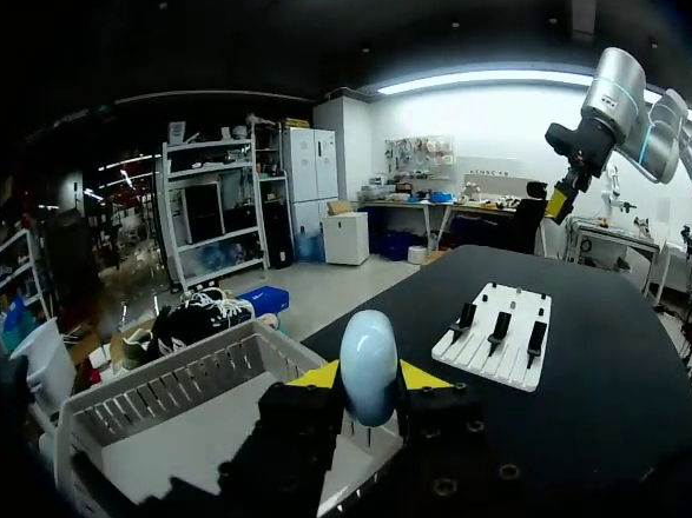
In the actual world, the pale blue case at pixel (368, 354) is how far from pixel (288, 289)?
8.3 feet
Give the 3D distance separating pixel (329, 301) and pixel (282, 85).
10.8 feet
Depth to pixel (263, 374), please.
1.0 feet
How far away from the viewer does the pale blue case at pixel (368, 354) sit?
0.3 feet
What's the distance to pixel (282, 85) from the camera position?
10.0 feet
